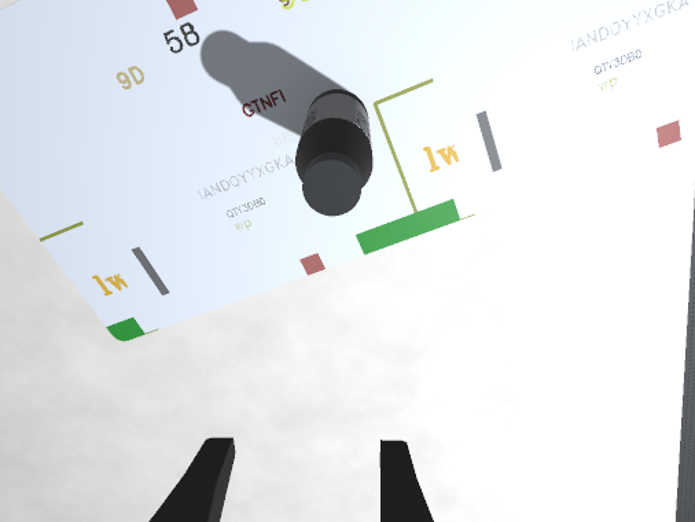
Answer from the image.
**Question:** Moving forward 100 mm along where it's aimed, does the hand stay short of the bottle?
**Answer:** Yes

**Question:** lateral delta fingertips to the spot at <436, 429>
Report lengths in millimeters.
**Answer:** right by 81

**Question:** Estimate the straight-line distance from the gripper tips to the spot at <684, 239>. Report lengths in millimeters. Leave out the unit.
**Answer:** 423

**Question:** In this camera frame, is the bottle above or below where the gripper is pointing, i.e. should it move up or down?
**Answer:** up

**Question:** How far does the TCP still need to travel forward to reach the level of the spot at <436, 429>, in millimeters? Leave out the unit.
**Answer:** 307

